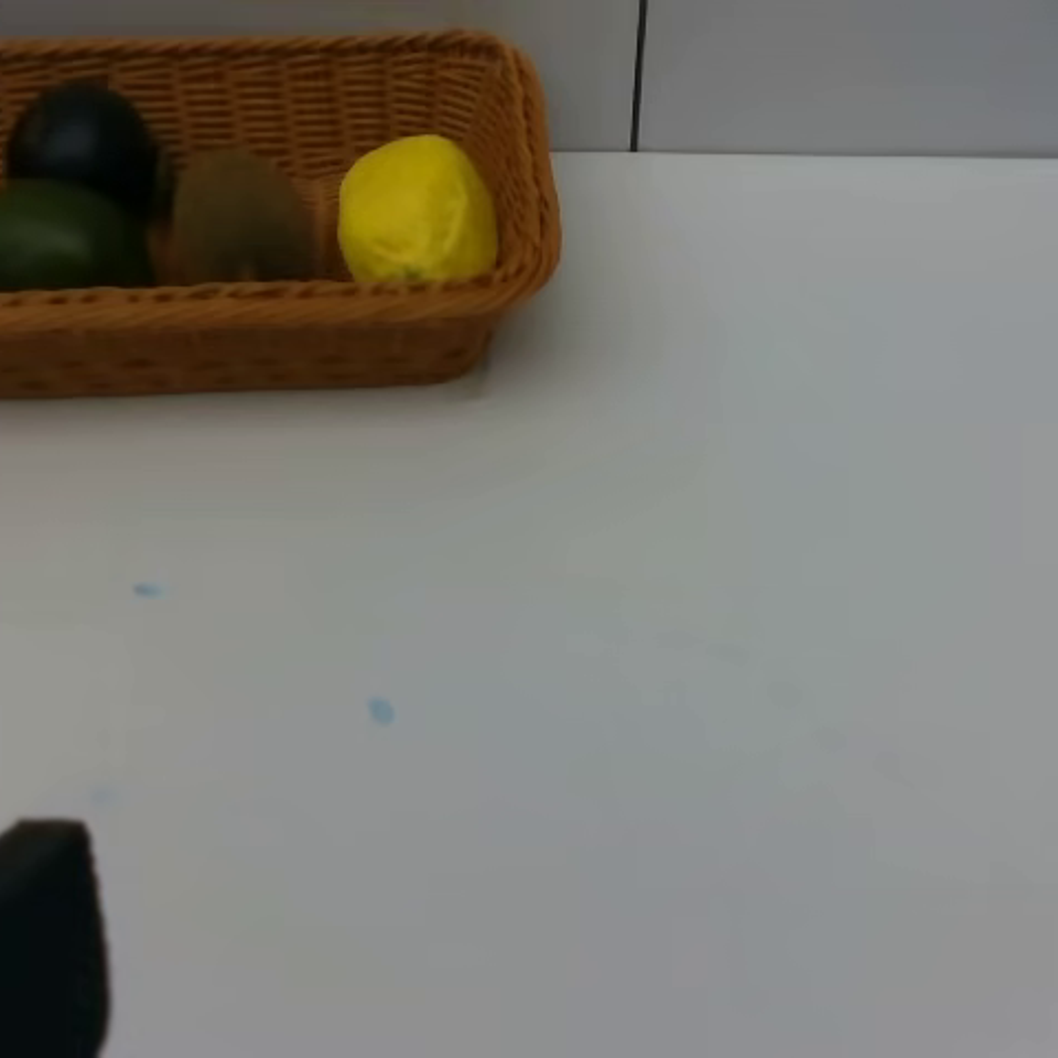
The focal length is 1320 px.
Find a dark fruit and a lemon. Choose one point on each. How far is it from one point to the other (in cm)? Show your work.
Dark fruit: pixel (34, 232), depth ~ 46.7 cm
Lemon: pixel (417, 203), depth ~ 46.5 cm
Difference in the image plane ~ 13.4 cm
Depth difference = 46.7 - 46.5 = 0.2 cm
Distance = sqrt(difference in the image plane**2 + depth difference**2) = sqrt(13.4**2 + 0.2**2) = 13.4 cm
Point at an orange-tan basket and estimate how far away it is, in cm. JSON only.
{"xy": [305, 100], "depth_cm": 54.7}
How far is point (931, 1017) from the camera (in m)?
0.34
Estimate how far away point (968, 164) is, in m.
0.60
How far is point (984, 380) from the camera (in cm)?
50.5
